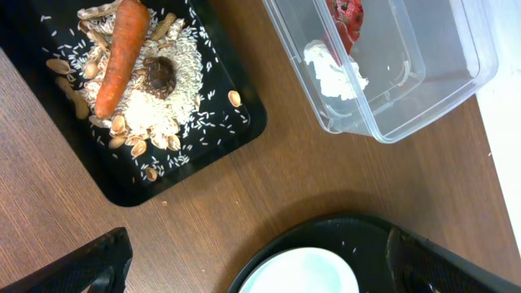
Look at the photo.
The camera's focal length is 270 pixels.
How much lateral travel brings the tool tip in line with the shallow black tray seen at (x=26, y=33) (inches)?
That's 9.1 inches to the left.

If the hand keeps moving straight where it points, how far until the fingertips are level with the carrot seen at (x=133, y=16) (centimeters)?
21.7 centimeters or so.

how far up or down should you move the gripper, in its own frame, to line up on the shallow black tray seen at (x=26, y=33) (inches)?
It's 2.3 inches up.

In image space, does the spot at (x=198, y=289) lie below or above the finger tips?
The spot at (x=198, y=289) appears below the finger tips in the camera image.

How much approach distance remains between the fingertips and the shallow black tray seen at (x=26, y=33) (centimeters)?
The shallow black tray seen at (x=26, y=33): 21.1 centimeters.

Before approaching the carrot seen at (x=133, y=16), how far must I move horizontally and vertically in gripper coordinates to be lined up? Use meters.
Go 0.126 meters to the left and 0.074 meters up.

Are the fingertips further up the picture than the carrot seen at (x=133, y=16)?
No.

